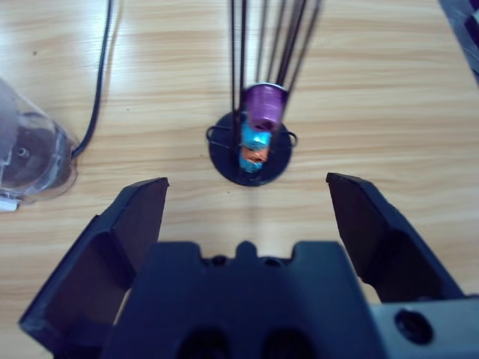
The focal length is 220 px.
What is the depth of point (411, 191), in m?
0.298
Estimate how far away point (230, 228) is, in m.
0.269
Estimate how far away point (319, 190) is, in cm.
29.0
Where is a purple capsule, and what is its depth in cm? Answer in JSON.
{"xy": [265, 97], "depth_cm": 15.6}
